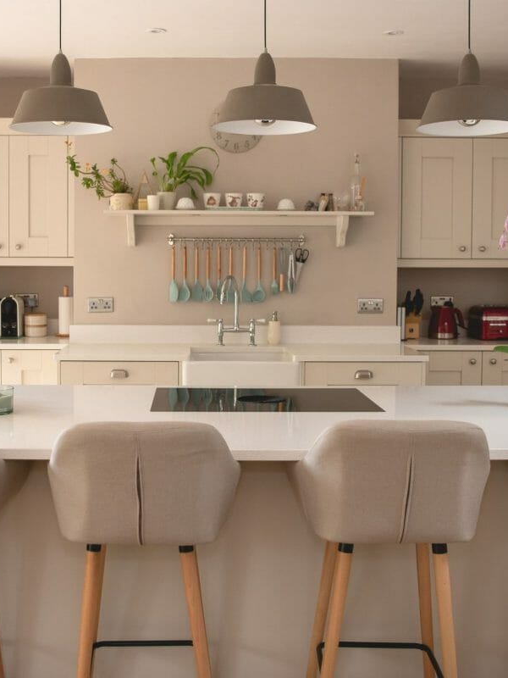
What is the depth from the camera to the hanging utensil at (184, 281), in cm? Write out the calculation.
Edge pixels: (187, 246), (183, 302)
Real size across the view ≈ 30.3 cm
Size in pixels = √((187 − 183)² + (302 − 246)²) = 56 px
Focal length ≈ 890 px
Depth = focal length × real size ÷ size in pixels = 890 × 30.3 ÷ 56 = 481.6 cm
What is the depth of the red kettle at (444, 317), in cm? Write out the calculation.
Edge pixels: (446, 300), (446, 340)
Real size across the view ≈ 22.6 cm
Size in pixels = 340 − 300 = 40 px
Depth = focal length × real size ÷ size in pixels = 890 × 22.6 ÷ 40 = 502.9 cm
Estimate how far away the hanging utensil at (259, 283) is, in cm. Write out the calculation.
Edge pixels: (262, 247), (258, 303)
Real size across the view ≈ 30.1 cm
Size in pixels = √((262 − 258)² + (303 − 247)²) = 56 px
Depth = focal length × real size ÷ size in pixels = 890 × 30.1 ÷ 56 = 478.4 cm
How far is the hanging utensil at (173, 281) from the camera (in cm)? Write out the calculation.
Edge pixels: (174, 244), (174, 302)
Real size across the view ≈ 31.3 cm
Size in pixels = 302 − 244 = 58 px
Depth = focal length × real size ÷ size in pixels = 890 × 31.3 ÷ 58 = 480.3 cm
